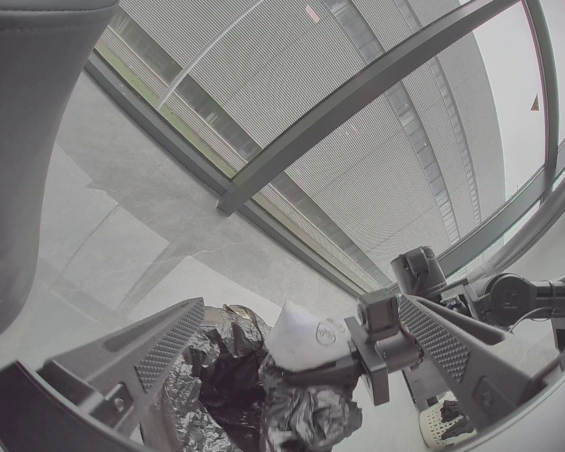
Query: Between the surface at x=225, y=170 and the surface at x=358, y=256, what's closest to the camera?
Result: The surface at x=225, y=170 is in front.
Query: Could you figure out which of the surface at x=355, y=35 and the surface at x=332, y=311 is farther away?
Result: The more distant is the surface at x=332, y=311.
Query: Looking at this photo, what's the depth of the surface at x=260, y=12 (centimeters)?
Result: Its depth is about 46.9 centimetres.
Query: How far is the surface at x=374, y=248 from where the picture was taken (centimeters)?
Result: 119.8 centimetres or so.
